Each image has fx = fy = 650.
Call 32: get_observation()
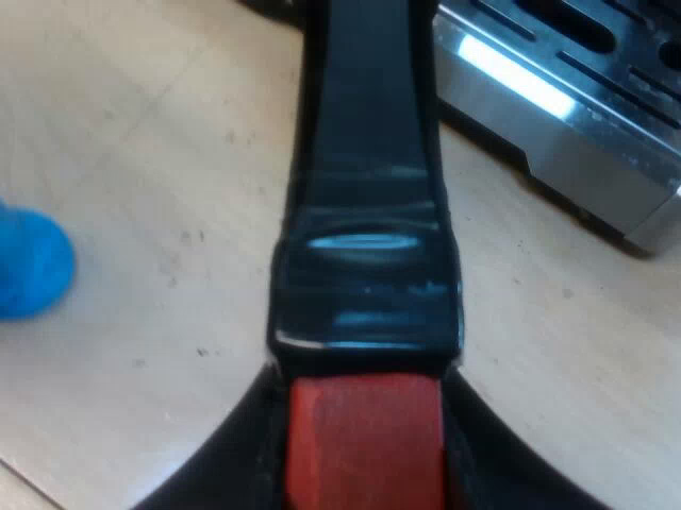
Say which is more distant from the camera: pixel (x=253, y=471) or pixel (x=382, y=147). pixel (x=382, y=147)
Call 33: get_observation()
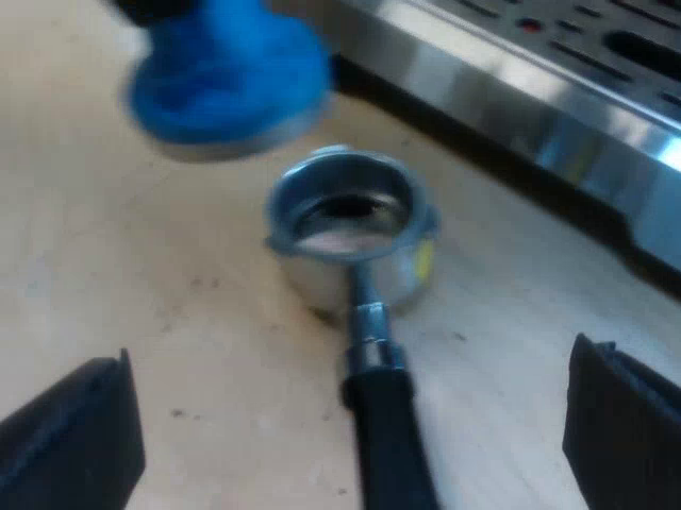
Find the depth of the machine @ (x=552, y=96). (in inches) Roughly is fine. approx. 10 in
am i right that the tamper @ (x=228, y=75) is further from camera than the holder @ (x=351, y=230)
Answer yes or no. no
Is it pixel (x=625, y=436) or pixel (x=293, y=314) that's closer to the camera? pixel (x=625, y=436)
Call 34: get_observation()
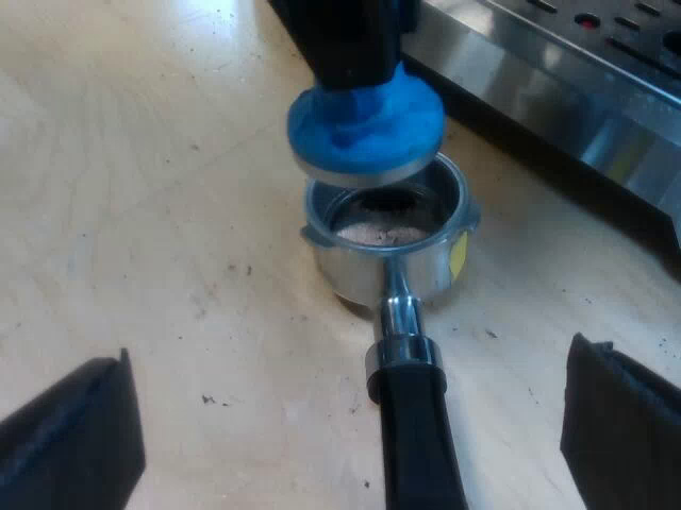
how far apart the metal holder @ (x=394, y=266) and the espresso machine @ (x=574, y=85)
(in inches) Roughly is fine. approx. 4 in
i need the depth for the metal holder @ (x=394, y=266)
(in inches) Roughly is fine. approx. 9 in
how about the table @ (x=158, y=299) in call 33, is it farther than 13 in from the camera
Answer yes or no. no
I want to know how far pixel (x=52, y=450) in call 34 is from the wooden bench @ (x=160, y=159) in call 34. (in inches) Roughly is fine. approx. 9 in
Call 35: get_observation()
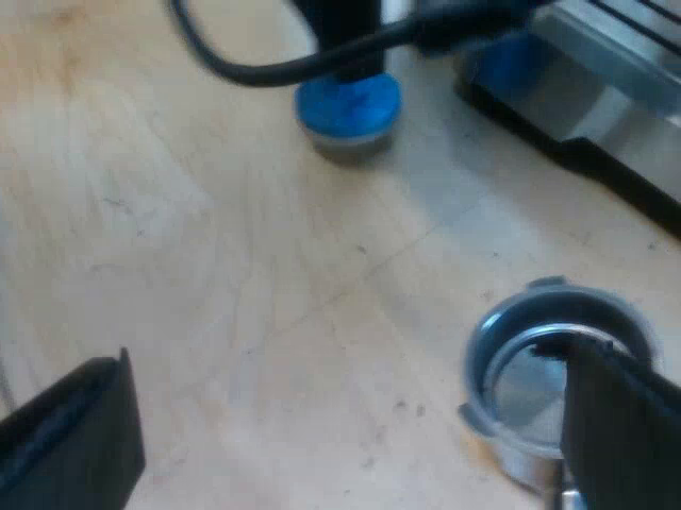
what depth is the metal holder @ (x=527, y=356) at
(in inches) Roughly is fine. approx. 9 in
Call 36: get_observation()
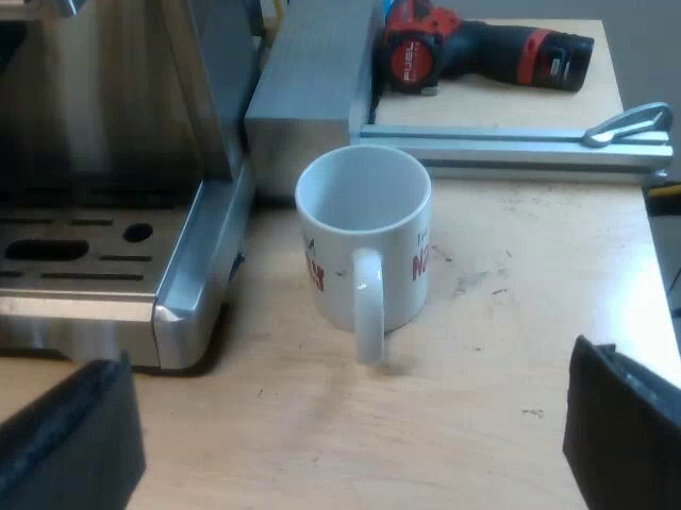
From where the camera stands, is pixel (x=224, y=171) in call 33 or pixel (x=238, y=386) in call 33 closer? pixel (x=238, y=386) in call 33
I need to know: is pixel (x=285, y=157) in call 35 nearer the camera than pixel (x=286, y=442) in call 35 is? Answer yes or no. no
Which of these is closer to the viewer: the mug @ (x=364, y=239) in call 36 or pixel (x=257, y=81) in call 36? the mug @ (x=364, y=239) in call 36
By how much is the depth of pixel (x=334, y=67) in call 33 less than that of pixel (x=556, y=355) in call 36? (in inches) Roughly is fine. 3 in
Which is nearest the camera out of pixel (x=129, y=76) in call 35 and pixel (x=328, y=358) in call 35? pixel (x=328, y=358) in call 35
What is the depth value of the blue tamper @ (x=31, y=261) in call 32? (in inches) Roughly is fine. approx. 10 in
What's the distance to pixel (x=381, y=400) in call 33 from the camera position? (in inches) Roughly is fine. approx. 8 in
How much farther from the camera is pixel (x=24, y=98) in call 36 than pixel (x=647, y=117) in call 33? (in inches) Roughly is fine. 8 in
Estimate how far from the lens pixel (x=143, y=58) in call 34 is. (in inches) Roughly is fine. approx. 13 in
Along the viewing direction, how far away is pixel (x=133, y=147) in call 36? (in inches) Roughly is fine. approx. 18 in
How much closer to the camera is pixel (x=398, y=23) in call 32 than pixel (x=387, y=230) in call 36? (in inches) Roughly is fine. 10 in
